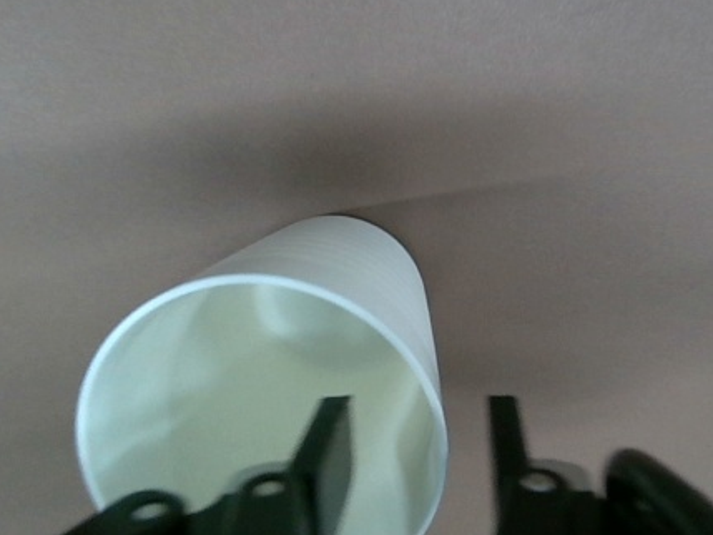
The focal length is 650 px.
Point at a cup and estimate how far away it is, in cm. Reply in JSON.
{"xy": [205, 387], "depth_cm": 17.4}
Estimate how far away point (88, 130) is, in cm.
19.3
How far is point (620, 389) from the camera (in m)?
0.21
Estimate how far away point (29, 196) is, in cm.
19.7
